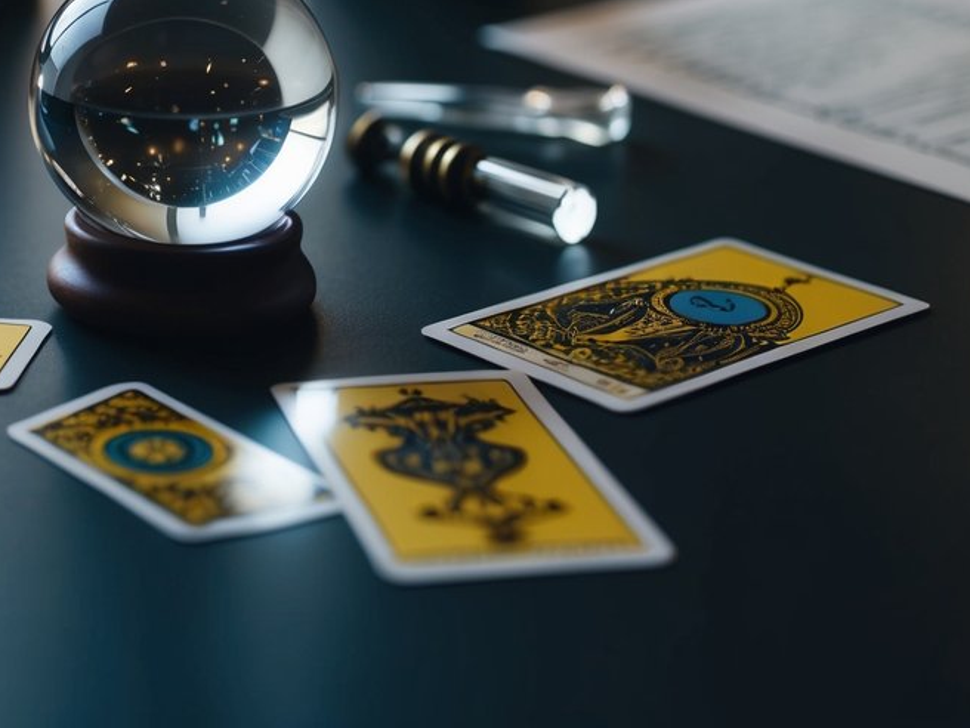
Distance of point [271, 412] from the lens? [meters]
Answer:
0.737 metres.
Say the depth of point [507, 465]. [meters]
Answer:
0.711 metres.
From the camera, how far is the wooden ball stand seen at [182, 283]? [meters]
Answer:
0.773 metres.
